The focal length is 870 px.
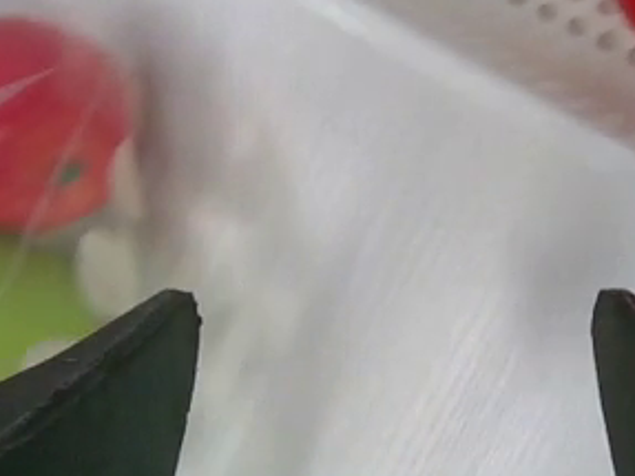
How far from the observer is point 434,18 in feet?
0.949

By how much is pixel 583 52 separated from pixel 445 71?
8.6 cm

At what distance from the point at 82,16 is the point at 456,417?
22.6 cm

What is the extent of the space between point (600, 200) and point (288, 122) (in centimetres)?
12.2

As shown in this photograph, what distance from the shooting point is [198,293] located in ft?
1.161

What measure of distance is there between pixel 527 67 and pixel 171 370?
184 millimetres

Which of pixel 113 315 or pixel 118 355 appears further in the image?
pixel 113 315

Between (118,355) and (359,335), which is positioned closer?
(118,355)

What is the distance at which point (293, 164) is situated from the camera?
337 mm

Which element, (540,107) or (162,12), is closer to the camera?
(540,107)

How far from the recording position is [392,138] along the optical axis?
0.321 metres

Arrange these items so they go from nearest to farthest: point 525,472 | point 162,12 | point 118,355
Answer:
point 118,355, point 525,472, point 162,12

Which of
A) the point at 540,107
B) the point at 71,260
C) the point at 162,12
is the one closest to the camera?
the point at 540,107

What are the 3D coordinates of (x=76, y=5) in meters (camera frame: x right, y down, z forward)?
(-0.102, -0.099, 0.376)

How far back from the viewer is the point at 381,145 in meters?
0.323

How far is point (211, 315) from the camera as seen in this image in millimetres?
351

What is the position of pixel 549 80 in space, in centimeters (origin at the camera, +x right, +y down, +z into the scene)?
(7.7, -5.2, 27.7)

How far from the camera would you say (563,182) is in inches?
11.70

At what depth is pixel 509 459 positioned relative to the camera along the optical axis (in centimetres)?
30.6

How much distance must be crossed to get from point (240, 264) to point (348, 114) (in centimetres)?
7.3

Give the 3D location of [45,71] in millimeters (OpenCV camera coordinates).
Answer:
(-94, -58, 312)

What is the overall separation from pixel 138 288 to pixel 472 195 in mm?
142

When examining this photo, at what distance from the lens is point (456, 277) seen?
31.2cm
